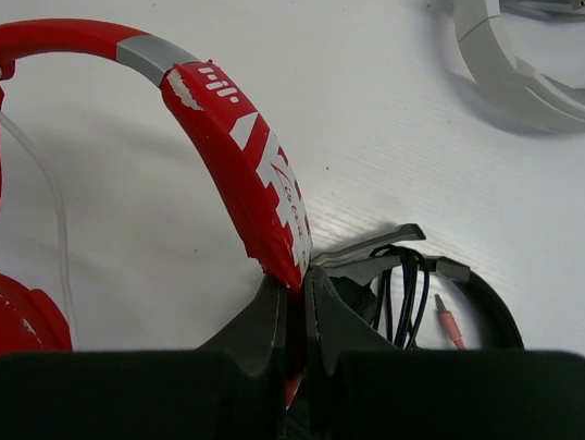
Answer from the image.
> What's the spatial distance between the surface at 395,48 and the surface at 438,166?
Just about 9.7 cm.
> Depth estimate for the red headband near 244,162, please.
It's about 11.0 cm away.
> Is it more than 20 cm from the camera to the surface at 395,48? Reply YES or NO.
YES
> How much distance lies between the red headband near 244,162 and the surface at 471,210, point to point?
My estimate is 25.8 cm.
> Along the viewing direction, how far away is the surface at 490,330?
30.5 cm, roughly.
